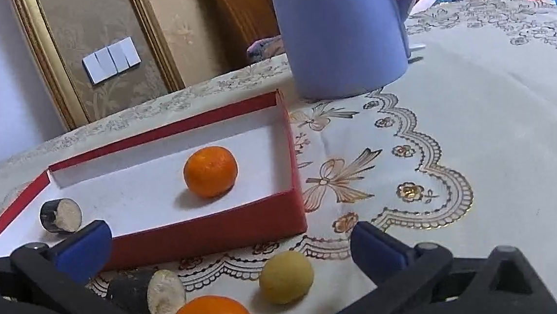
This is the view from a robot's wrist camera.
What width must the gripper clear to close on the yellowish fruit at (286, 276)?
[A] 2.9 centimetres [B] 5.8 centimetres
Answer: [A] 2.9 centimetres
